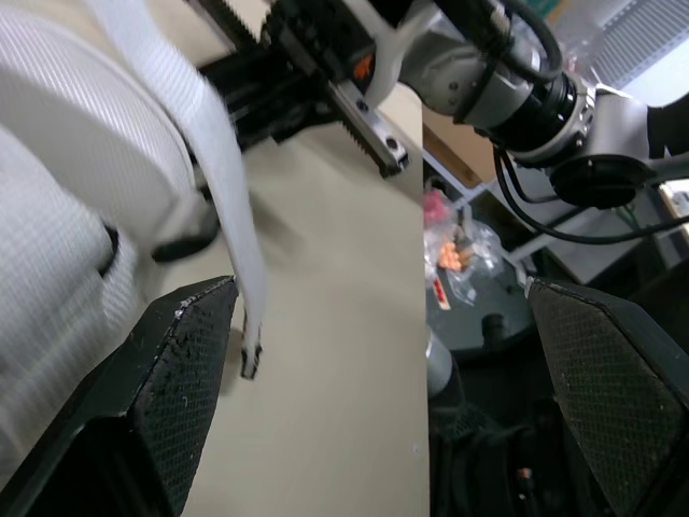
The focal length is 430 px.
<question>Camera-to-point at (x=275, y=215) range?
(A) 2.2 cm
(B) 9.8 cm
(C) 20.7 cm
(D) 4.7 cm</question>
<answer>C</answer>
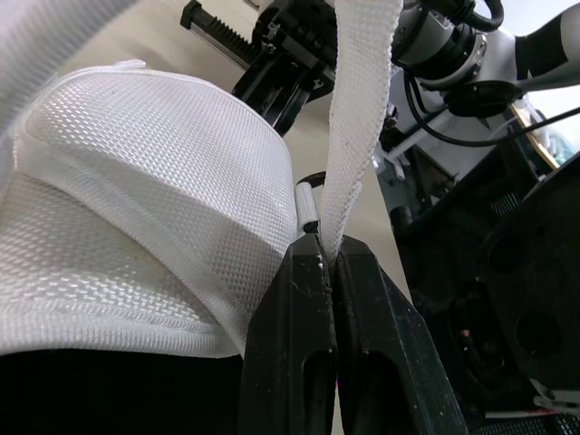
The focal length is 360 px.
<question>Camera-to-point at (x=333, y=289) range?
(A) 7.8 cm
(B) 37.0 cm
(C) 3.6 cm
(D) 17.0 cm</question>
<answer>A</answer>
